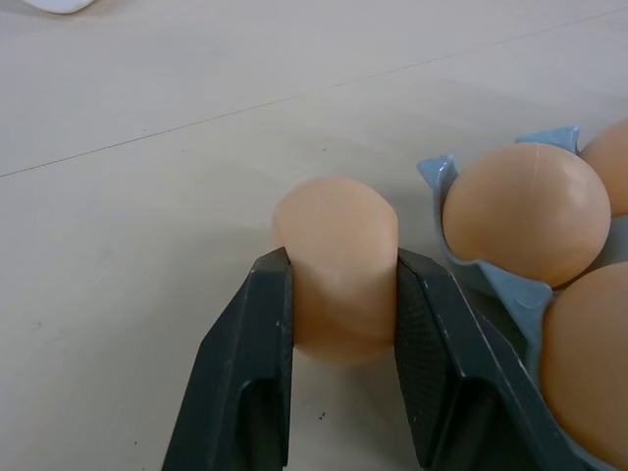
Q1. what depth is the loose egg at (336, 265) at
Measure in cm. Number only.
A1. 8.6

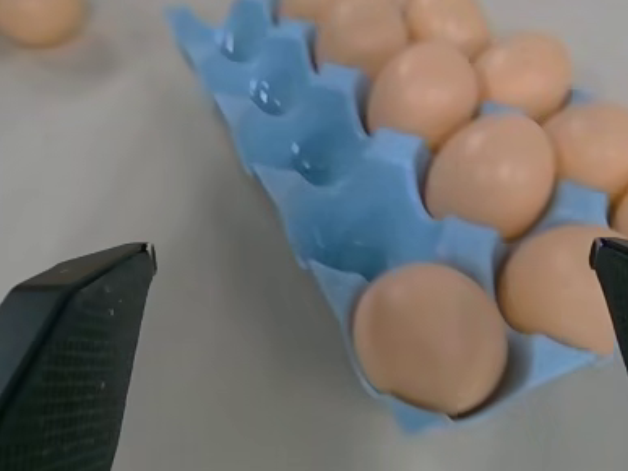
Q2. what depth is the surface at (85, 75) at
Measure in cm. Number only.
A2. 31.9

